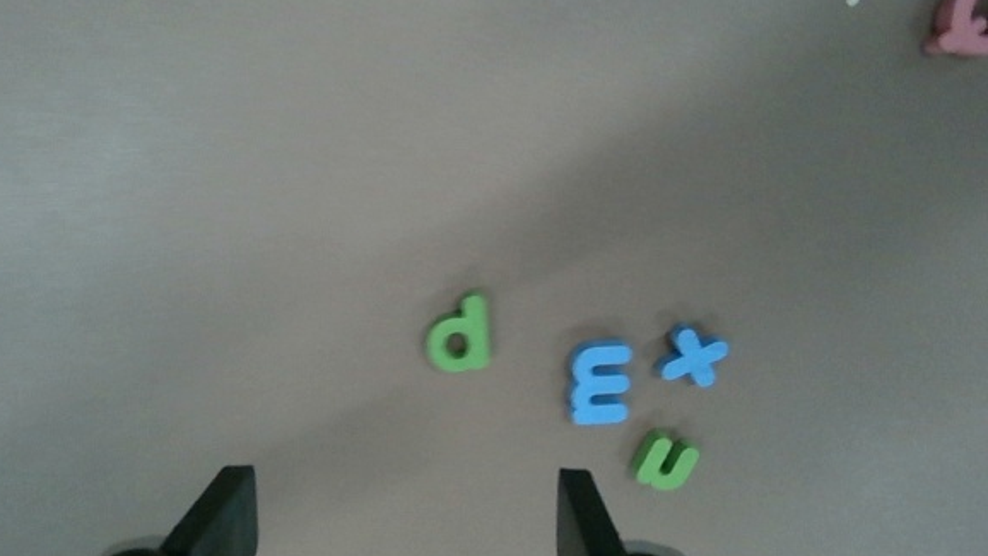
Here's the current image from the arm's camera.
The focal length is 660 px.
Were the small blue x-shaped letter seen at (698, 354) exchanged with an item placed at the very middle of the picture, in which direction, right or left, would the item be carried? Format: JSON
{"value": "right"}

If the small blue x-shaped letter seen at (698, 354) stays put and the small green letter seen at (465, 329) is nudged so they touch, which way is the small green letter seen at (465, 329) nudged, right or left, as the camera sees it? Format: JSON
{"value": "right"}

